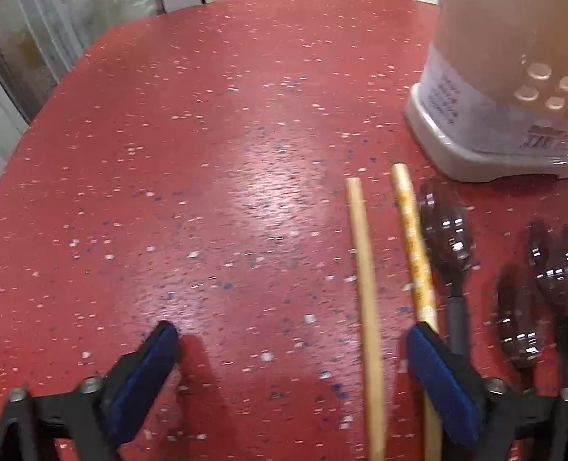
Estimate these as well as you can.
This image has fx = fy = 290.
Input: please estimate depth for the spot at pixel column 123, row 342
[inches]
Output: Estimated at 3.9 in.
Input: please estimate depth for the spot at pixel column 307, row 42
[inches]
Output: Estimated at 7.5 in.
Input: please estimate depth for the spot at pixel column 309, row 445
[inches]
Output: Estimated at 3.1 in.
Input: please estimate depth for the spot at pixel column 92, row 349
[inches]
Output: Estimated at 3.8 in.
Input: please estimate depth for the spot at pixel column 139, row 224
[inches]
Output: Estimated at 4.8 in.
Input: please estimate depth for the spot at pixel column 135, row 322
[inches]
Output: Estimated at 4.0 in.
